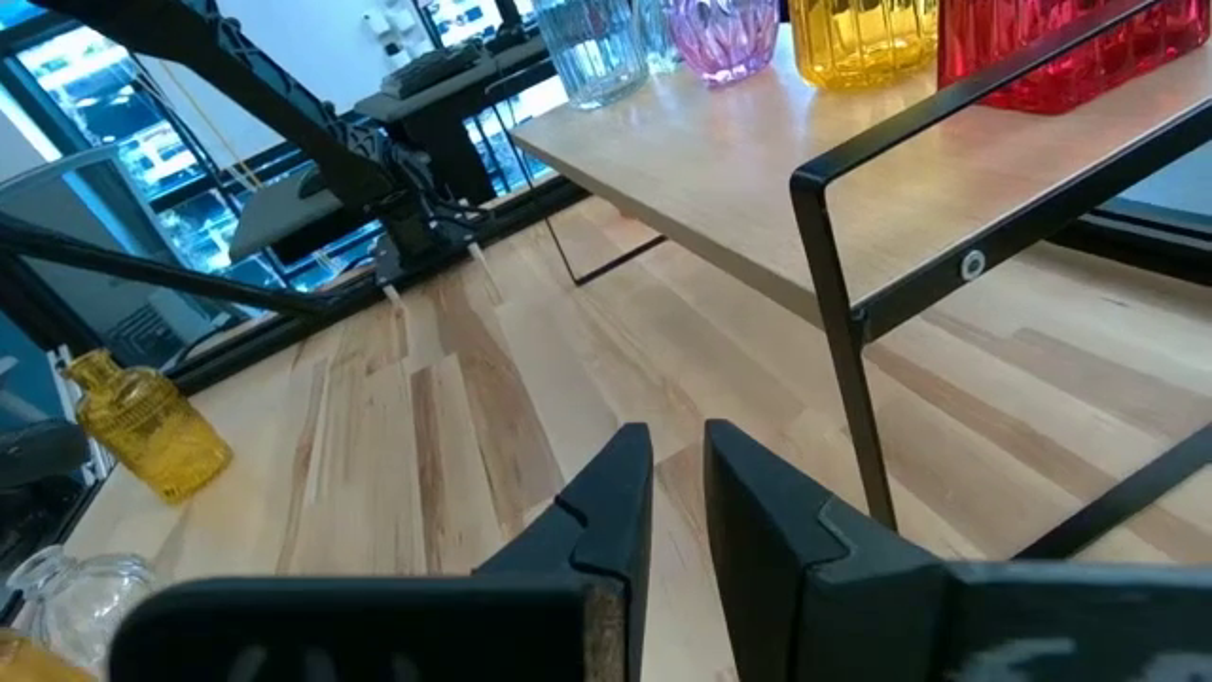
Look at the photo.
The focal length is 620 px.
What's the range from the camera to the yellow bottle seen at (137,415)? Roughly 18.5 inches from the viewpoint.
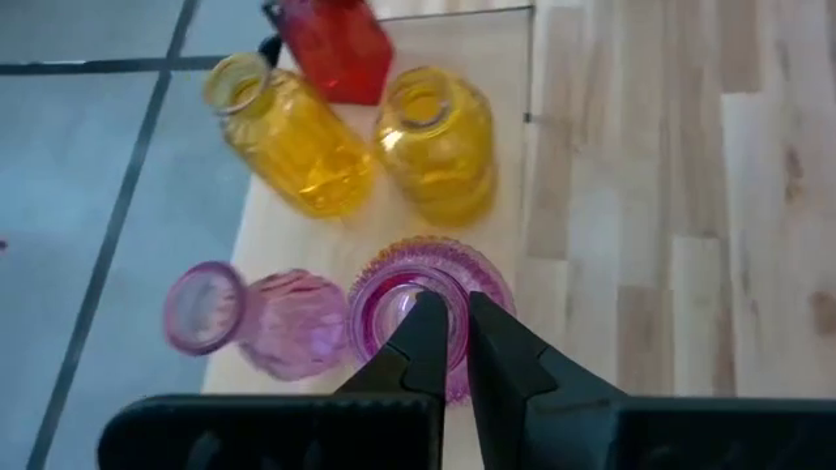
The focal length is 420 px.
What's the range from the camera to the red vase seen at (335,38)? Roughly 10.4 inches from the viewpoint.
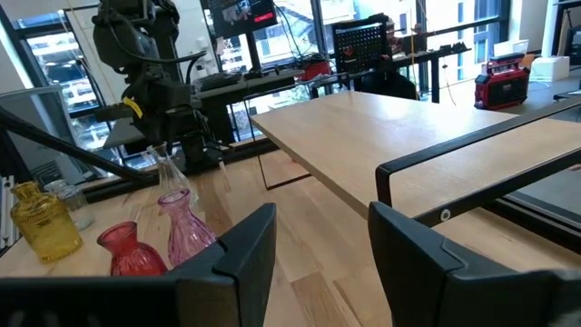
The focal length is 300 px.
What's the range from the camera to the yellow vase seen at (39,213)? Roughly 17.8 inches from the viewpoint.
